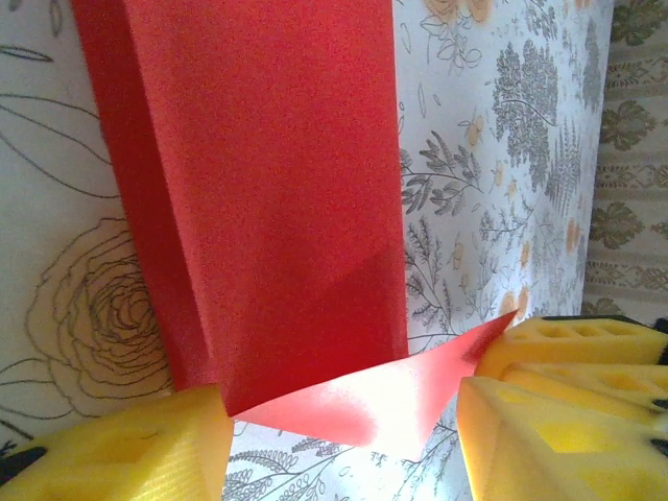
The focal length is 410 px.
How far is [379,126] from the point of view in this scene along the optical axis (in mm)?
134

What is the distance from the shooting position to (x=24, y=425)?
7.0cm

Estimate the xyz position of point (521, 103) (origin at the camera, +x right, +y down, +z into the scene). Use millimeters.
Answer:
(121, -97, 266)

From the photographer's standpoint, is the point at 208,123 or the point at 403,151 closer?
the point at 208,123

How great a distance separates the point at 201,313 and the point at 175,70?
0.048 metres

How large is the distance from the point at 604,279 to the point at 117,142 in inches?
26.42

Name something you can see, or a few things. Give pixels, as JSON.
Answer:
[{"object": "folded band", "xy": [261, 188]}]

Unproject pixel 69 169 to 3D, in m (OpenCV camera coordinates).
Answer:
(-0.048, -0.014, 0.072)

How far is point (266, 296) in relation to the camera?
96 mm

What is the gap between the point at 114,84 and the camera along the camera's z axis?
0.072m

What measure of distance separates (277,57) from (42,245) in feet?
0.207

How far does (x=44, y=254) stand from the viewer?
0.070m

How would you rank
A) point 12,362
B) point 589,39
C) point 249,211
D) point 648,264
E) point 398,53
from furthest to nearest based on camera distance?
point 648,264 > point 589,39 > point 398,53 > point 249,211 > point 12,362

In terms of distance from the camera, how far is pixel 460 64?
18.9cm

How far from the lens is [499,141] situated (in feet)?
0.786

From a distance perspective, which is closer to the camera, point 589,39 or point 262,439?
point 262,439

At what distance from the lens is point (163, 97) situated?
0.075m

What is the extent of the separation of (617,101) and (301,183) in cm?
63.5
